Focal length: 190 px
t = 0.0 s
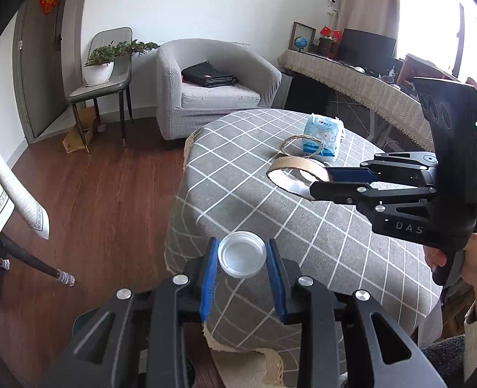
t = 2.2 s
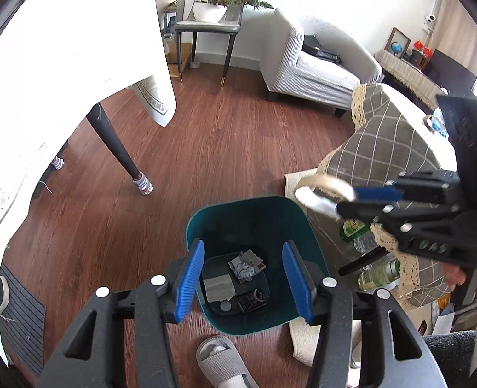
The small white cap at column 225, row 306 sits 18.2 inches from the camera.
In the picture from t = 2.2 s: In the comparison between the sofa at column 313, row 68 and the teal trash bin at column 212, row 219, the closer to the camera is the teal trash bin.
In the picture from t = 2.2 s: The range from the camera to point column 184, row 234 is 23.1 inches.
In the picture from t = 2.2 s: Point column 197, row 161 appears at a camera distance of 30.0 inches.
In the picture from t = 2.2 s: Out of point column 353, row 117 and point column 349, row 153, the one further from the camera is point column 353, row 117.
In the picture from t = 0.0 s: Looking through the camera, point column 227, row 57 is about 45.9 inches away.
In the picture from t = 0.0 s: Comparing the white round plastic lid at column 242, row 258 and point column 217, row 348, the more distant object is point column 217, row 348.
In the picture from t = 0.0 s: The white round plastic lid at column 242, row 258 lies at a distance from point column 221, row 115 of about 40.9 inches.
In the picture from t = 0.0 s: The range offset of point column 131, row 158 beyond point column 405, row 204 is 36.9 inches.
